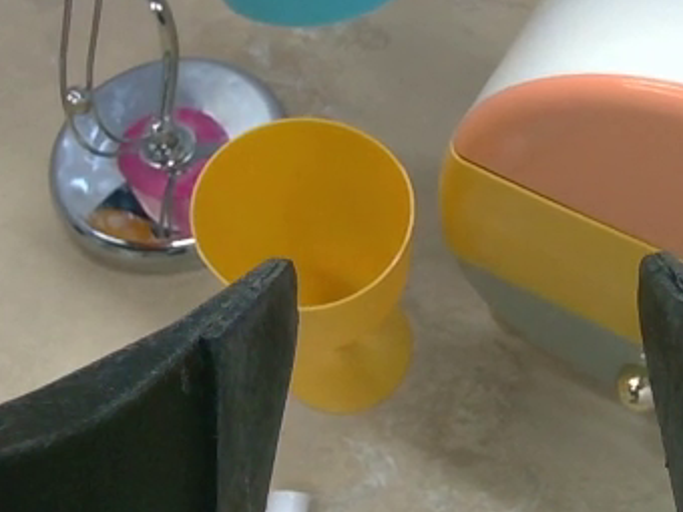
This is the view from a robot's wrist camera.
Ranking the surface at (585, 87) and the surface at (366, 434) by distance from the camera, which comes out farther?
The surface at (366, 434) is the farther one.
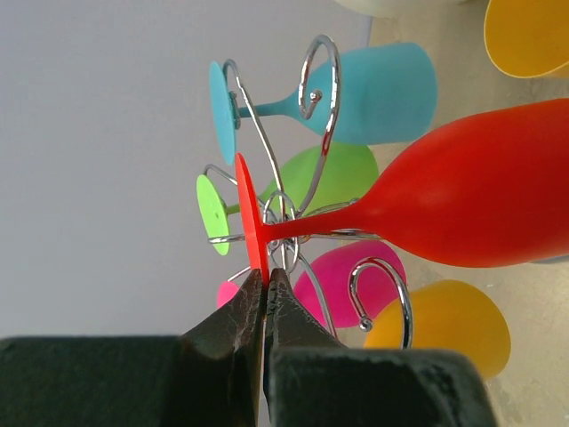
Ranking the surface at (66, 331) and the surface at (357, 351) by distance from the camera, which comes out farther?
The surface at (66, 331) is the farther one.
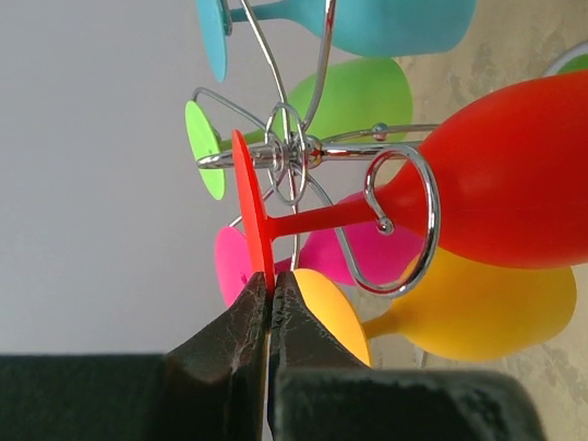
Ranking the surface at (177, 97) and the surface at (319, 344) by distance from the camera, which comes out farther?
The surface at (177, 97) is the farther one.
